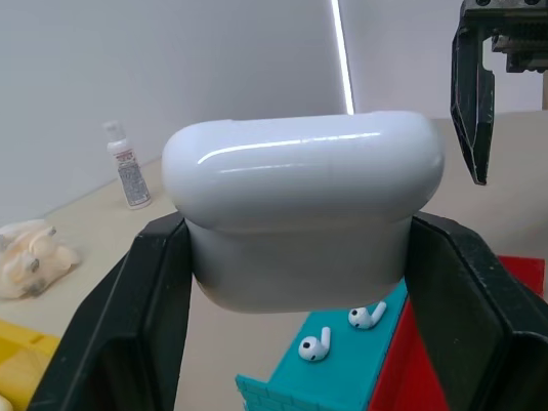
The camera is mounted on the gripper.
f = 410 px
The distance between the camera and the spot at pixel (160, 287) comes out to 6.9 centimetres.
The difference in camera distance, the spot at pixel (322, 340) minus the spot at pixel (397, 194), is 18.4 centimetres.
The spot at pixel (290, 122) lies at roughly 8.0 centimetres from the camera.
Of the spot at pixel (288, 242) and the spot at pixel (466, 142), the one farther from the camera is the spot at pixel (466, 142).
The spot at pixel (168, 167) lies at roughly 7.5 centimetres from the camera.
